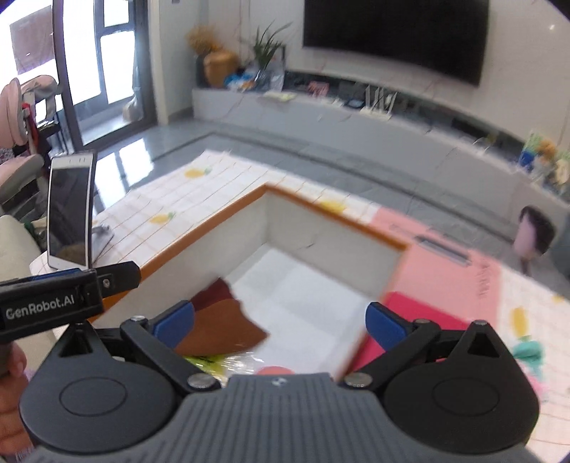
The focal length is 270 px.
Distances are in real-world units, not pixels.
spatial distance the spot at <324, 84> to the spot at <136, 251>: 183.1 centimeters
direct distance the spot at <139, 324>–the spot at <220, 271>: 27.8 centimeters
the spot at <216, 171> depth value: 62.7 centimeters
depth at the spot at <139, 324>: 9.0 centimeters
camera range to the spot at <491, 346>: 6.5 centimeters
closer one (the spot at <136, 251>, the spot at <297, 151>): the spot at <136, 251>
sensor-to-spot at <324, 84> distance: 171.9 centimeters
